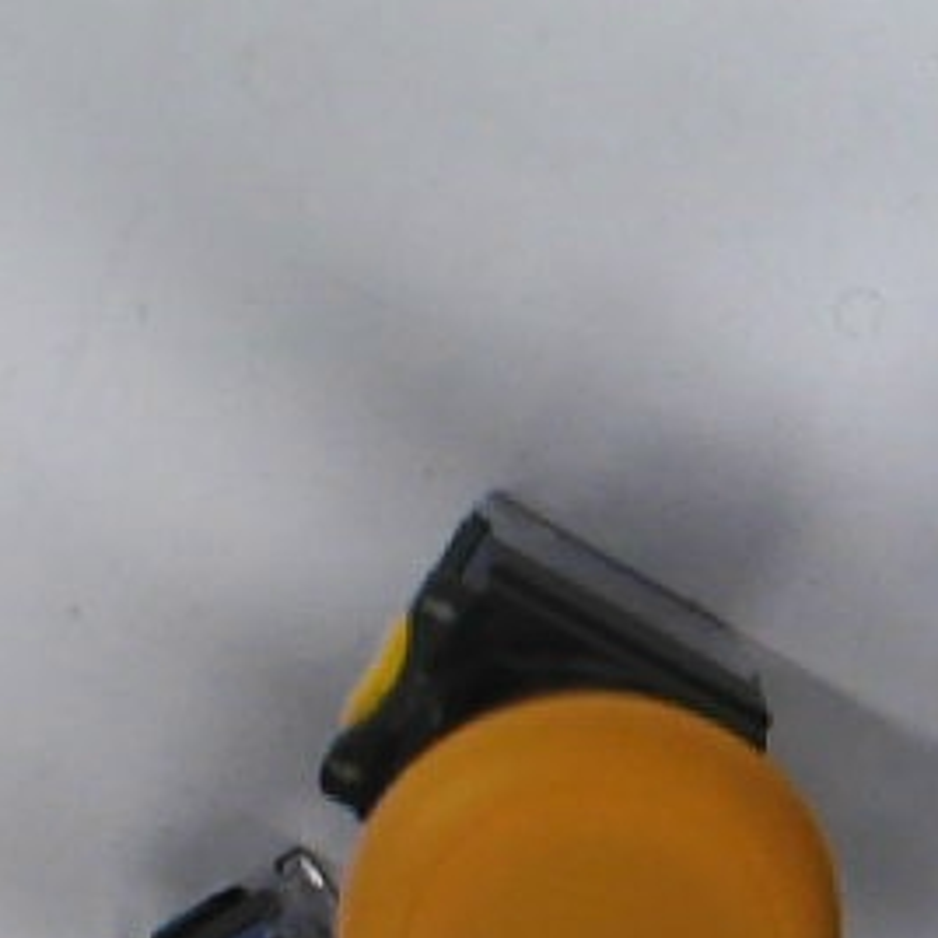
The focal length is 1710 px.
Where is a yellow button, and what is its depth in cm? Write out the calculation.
Position in the image: (593, 890)
Endpoints: (341, 934), (834, 934)
Span in pixels = 834 - 341 = 493 px
Real span ≈ 3.8 cm
Distance = focal length * real span / span in pixels = 1710 * 3.8 / 493 = 13.2 cm
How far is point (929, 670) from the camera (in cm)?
20.4
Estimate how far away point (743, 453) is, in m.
0.196
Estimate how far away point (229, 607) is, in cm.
19.8
